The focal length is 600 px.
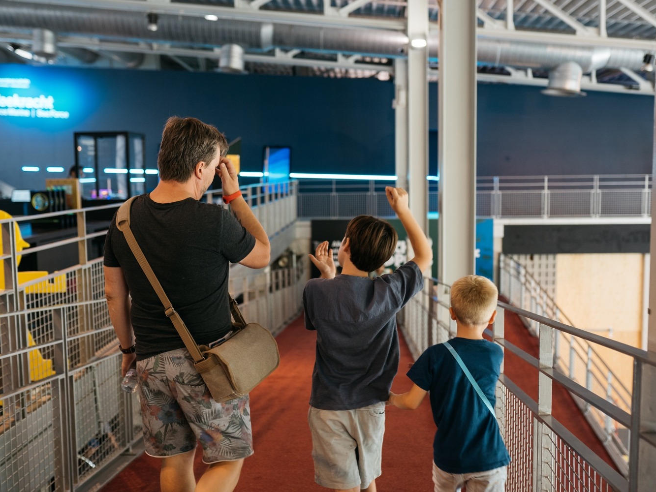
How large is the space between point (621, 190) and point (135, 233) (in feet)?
48.1

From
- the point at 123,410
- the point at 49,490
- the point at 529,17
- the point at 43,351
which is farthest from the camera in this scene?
the point at 529,17

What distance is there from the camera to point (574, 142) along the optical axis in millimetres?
16819

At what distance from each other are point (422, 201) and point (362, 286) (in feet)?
20.9

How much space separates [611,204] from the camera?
568 inches

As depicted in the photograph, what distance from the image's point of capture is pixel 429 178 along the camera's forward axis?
17.0 meters

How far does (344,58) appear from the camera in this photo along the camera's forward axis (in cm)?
1600

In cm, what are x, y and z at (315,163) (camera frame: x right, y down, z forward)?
(-36, -233, 1673)

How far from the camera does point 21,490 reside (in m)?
2.79

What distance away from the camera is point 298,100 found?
16532mm

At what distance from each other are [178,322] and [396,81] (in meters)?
11.8

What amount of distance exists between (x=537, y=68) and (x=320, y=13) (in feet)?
15.3

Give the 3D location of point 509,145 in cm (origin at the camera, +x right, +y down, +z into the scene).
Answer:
(513, -284, 1682)

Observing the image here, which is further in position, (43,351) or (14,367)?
(43,351)

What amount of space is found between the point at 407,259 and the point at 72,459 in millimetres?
8549

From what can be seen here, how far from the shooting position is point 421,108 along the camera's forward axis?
311 inches

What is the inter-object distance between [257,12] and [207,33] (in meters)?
1.03

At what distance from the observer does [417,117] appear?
8069mm

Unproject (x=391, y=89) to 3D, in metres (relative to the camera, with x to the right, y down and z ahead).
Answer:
(1.79, -4.42, 16.78)

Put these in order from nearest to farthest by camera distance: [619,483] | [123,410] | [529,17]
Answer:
[619,483] < [123,410] < [529,17]

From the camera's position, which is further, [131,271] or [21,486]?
[21,486]

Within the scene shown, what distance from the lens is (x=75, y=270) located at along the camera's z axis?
4260mm

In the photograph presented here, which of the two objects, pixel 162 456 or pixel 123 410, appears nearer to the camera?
pixel 162 456
